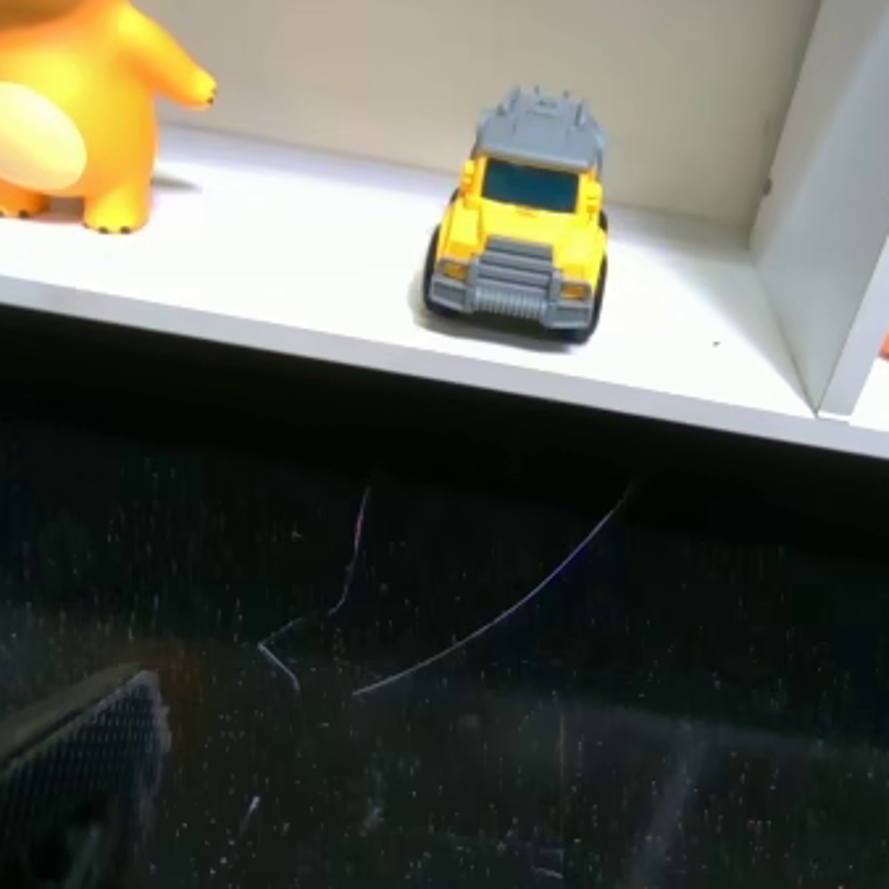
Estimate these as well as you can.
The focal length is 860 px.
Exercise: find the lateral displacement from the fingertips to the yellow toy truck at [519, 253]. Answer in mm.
15 mm left.
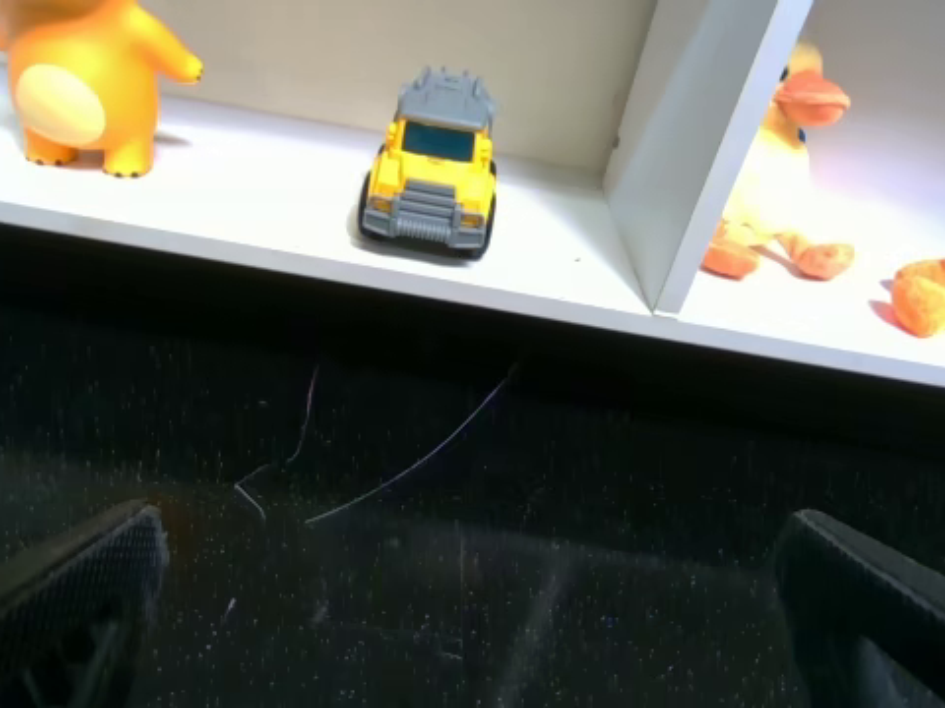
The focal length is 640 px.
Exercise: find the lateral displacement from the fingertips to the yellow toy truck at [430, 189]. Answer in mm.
14 mm left.
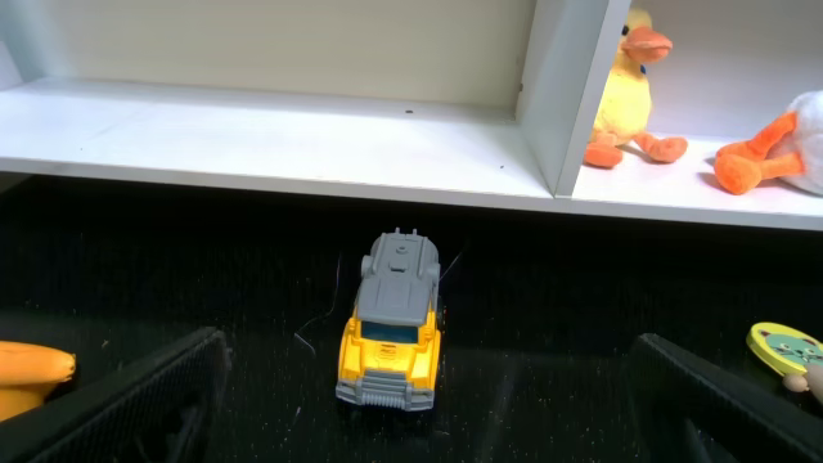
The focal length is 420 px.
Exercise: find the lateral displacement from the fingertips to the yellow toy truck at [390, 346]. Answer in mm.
14 mm left.
